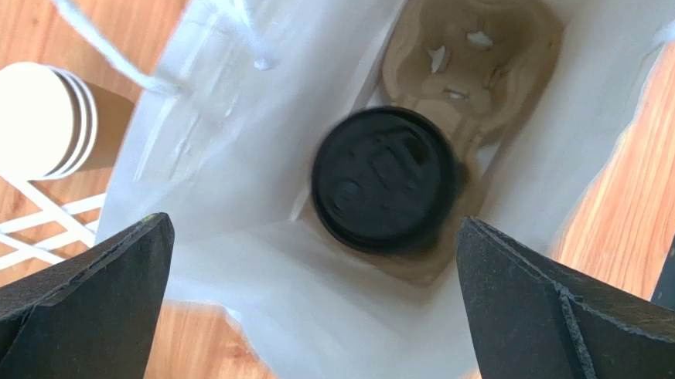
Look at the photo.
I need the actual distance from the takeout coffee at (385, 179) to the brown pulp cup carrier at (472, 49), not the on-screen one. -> about 144 mm
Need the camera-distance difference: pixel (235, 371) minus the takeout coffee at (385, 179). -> about 188 mm
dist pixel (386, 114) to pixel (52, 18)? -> about 410 mm
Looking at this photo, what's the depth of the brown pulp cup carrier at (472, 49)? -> about 352 mm
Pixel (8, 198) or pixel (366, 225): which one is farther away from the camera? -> pixel (8, 198)
